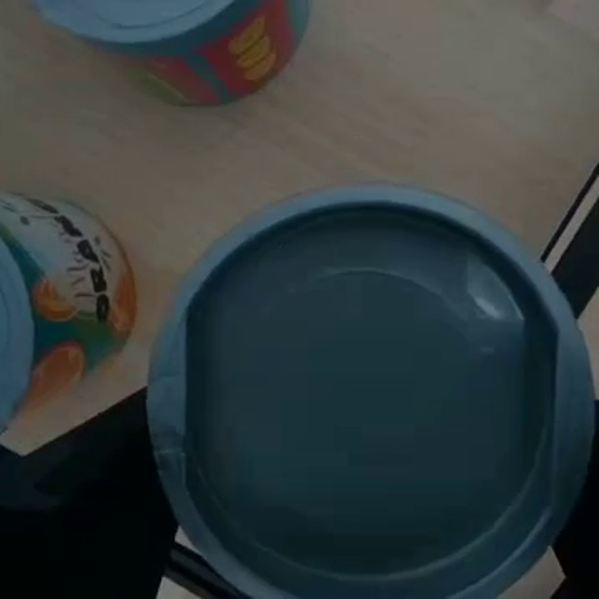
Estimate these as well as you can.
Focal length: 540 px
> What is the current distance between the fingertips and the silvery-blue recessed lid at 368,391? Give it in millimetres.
26 mm.
